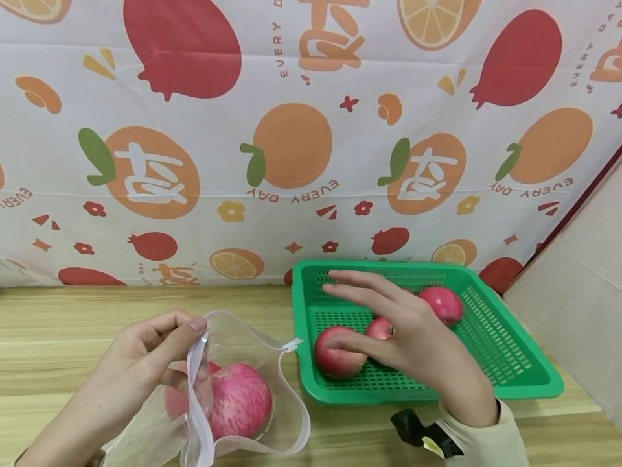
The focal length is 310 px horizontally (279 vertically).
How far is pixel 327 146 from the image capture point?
421 mm

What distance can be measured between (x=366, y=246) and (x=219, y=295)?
11.88 inches

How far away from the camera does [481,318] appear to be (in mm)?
543

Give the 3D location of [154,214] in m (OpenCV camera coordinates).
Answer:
(-0.238, -0.033, 0.455)

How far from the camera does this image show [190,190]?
1.426ft

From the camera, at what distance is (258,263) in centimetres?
57.0

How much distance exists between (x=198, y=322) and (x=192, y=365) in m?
0.039

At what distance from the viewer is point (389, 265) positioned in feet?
2.008

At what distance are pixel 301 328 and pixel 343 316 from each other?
0.172 meters

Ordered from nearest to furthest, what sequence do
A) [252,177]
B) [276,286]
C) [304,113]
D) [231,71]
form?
[231,71] < [304,113] < [252,177] < [276,286]

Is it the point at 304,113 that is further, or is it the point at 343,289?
the point at 304,113

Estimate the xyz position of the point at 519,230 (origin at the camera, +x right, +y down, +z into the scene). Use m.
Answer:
(0.412, -0.006, 0.620)

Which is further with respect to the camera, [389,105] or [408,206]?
[408,206]

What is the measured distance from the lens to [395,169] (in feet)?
1.551

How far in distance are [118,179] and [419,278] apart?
1.814 ft

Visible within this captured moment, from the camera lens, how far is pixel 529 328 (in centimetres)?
63.5

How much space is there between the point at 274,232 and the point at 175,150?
20.7 centimetres

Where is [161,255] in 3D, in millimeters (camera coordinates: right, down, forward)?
(-259, 43, 522)

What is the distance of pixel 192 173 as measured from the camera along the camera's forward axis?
41.8cm

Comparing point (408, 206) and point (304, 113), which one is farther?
point (408, 206)

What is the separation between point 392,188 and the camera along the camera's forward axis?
1.636 ft

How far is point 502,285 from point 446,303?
0.776ft

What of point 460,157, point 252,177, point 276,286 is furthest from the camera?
point 276,286
